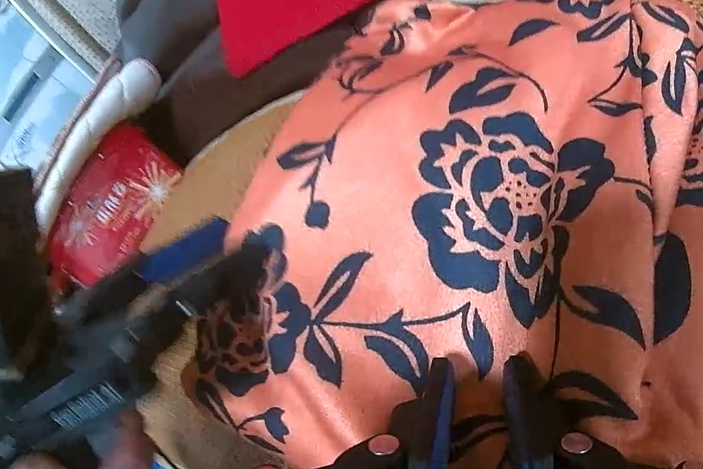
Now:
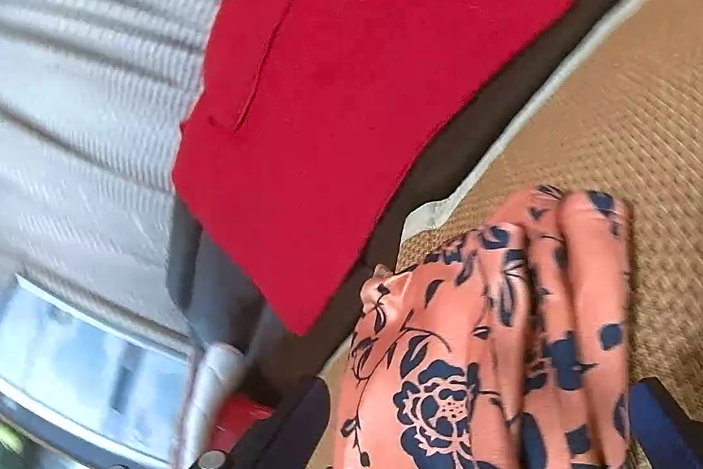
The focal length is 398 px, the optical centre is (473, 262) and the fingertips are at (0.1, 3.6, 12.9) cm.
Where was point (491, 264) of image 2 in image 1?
[658, 36]
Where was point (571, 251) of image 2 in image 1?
out of view
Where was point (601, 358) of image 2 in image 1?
out of view
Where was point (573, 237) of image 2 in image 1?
out of view
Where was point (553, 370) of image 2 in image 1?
out of view
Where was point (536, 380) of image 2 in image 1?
[695, 195]
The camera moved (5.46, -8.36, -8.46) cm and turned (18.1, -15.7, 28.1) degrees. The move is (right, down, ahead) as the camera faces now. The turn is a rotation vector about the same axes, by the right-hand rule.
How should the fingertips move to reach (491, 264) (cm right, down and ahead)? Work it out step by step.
In image 1: (658, 36)
Lens distortion: too large to triangulate
Depth ≈ 23.0 cm
Right of the camera = (x − centre x) × depth ÷ focal length = (491 − 473) × 23.0 ÷ 398 = 1.0 cm
Down from the camera = (y − centre y) × depth ÷ focal length = (264 − 262) × 23.0 ÷ 398 = 0.1 cm
From the fingertips = (right, down, depth) − fingertips = (1.0, 0.1, 23.0) − (0.1, 3.6, 12.9) = (0.9, -3.5, 10.1) cm
Would the fingertips close on that exact spot? no
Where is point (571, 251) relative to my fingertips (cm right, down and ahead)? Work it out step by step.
In image 1: out of view, so can't triangulate
Depth ≈ 21.6 cm
Right of the camera ≈ 5.5 cm
Down from the camera ≈ -0.6 cm
From the fingertips = (right, down, depth) − fingertips = (5.5, -0.6, 21.6) − (0.1, 3.6, 12.9) = (5.4, -4.2, 8.7) cm
Would the fingertips close on that exact spot? no
